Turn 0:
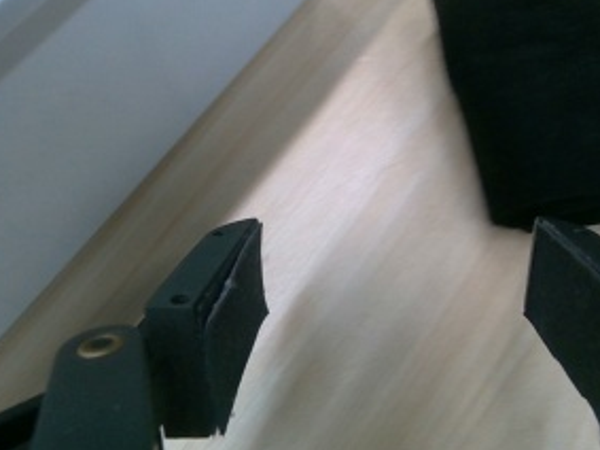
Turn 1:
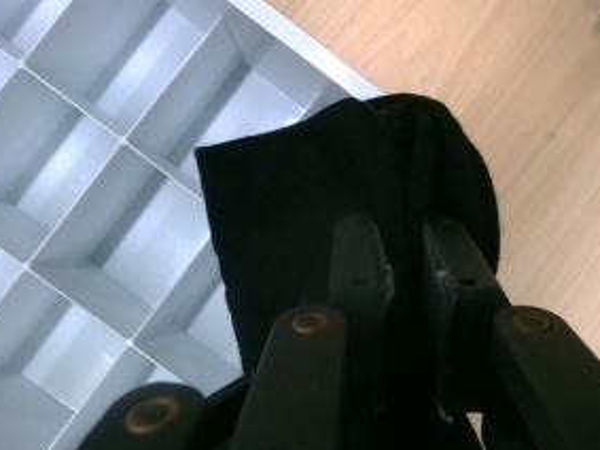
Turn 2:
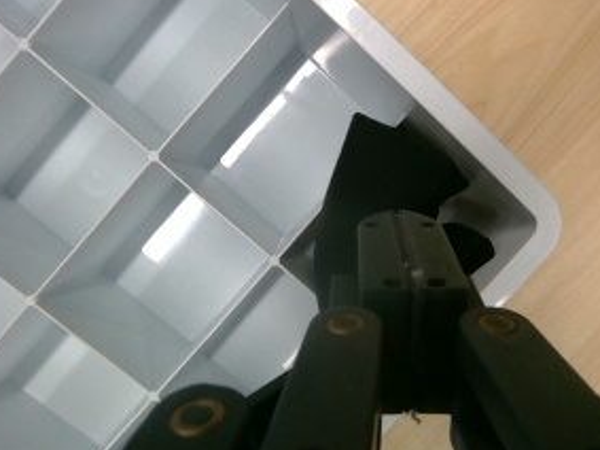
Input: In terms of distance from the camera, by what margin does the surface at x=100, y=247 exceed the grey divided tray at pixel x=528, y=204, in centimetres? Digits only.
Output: 6.0
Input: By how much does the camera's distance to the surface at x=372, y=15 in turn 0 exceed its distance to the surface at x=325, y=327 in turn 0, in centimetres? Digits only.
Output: 3.5
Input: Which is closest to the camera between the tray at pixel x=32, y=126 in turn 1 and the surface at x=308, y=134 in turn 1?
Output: surface at x=308, y=134 in turn 1
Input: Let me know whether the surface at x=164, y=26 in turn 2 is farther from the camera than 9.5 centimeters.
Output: Yes
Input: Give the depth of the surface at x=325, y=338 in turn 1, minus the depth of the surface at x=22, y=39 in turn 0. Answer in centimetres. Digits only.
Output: -2.6
